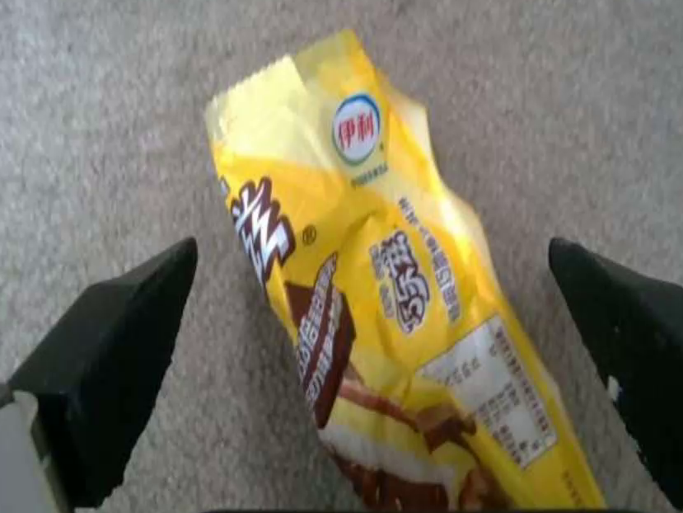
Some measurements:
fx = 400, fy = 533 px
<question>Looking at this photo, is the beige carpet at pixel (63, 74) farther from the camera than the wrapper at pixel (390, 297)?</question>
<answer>yep</answer>
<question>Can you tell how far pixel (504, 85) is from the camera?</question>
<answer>15.3 cm</answer>
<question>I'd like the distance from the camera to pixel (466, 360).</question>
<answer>12.5 cm</answer>
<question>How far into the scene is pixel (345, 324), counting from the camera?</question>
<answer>11.4 cm</answer>
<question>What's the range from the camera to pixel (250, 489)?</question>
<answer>13.8 cm</answer>
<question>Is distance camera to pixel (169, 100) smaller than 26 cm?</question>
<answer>yep</answer>
